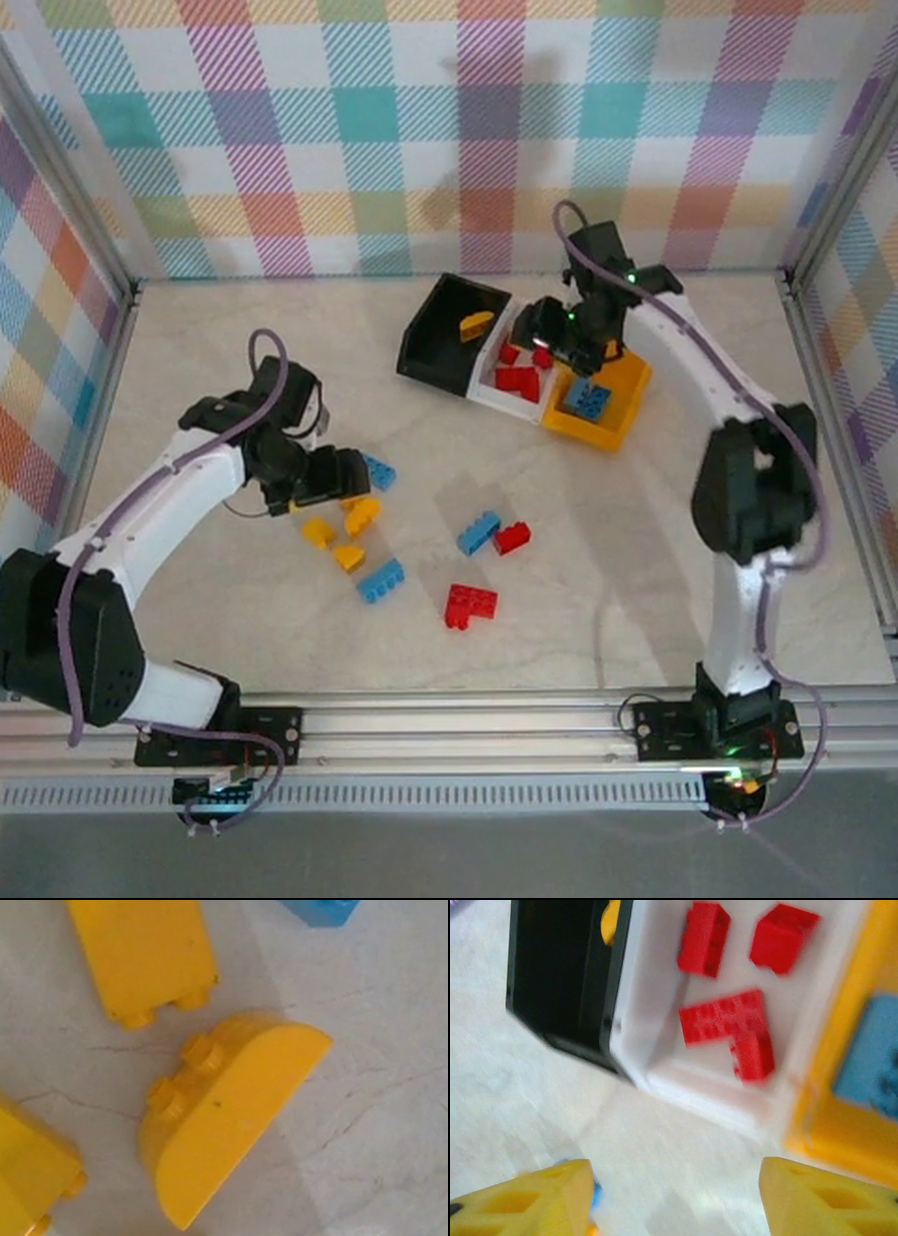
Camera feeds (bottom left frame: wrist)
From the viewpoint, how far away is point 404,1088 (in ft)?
0.70

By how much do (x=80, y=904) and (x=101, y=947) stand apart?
11mm

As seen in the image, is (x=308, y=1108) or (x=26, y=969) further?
(x=308, y=1108)

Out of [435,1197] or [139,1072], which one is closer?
[139,1072]

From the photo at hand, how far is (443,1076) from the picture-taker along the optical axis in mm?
217

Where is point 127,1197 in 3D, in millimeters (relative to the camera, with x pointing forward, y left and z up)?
(194, 29, -39)

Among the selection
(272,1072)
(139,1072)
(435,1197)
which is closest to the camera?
(272,1072)

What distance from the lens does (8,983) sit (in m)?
0.17

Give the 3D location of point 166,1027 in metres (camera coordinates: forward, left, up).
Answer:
(0.188, 0.016, 0.011)

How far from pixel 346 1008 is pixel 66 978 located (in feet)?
0.28

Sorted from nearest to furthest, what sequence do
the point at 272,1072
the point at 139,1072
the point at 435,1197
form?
the point at 272,1072 → the point at 139,1072 → the point at 435,1197

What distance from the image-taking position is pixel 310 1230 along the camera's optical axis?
21.4 cm

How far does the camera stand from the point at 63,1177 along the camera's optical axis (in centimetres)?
17.2

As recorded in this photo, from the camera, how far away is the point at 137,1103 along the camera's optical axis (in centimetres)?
19.0

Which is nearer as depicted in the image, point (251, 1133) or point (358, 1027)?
point (251, 1133)

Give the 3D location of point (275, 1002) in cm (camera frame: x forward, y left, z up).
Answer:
(19.5, -1.6, 1.9)

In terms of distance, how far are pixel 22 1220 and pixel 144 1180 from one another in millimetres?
38

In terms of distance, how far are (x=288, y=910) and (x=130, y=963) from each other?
0.05 metres

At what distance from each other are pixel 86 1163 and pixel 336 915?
0.324ft

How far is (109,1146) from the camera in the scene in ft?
0.62

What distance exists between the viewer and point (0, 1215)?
16.9 cm

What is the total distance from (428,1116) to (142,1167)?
0.10 m

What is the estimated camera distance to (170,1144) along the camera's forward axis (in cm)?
16.2
